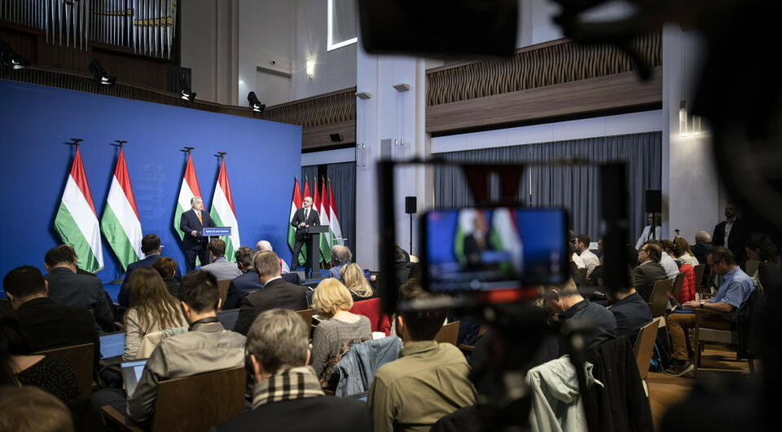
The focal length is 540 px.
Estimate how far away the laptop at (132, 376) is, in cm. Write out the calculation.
Edges: (130, 360), (130, 397)
Physical size ≈ 17.6 cm
Apparent size = 397 − 360 = 37 px
Depth = focal length × physical size / apparent size = 540 × 17.6 / 37 = 256.9 cm
